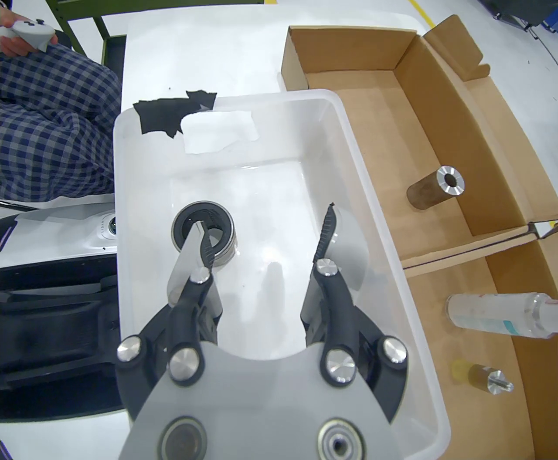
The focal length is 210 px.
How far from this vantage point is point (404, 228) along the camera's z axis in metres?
0.263

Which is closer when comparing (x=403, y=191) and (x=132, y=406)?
(x=132, y=406)

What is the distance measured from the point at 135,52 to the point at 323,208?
379 millimetres

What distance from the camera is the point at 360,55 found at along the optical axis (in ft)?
1.019

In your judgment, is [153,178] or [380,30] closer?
[153,178]

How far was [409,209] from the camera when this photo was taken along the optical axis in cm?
27.2

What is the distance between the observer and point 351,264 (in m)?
0.097

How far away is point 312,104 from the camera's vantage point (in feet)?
0.633

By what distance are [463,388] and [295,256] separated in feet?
0.828

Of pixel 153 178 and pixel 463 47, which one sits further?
pixel 463 47

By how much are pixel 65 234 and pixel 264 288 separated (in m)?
0.496

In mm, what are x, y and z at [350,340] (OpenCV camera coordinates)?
(25, 37, 63)

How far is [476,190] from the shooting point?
0.256 m

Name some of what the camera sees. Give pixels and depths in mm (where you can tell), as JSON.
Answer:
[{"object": "small metal stud", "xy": [485, 378]}, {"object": "clear plastic bin", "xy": [349, 143]}, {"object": "white paper label", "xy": [217, 130], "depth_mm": 286}, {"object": "small clear bottle", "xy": [496, 320]}, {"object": "black ring bearing", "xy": [195, 210]}, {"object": "metal cylinder", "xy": [437, 187], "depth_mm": 230}]

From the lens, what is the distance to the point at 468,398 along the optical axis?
0.211 m

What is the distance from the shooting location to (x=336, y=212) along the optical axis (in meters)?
0.107

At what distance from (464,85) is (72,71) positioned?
76.1cm

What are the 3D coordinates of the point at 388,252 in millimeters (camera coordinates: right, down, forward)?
(89, 23, 152)
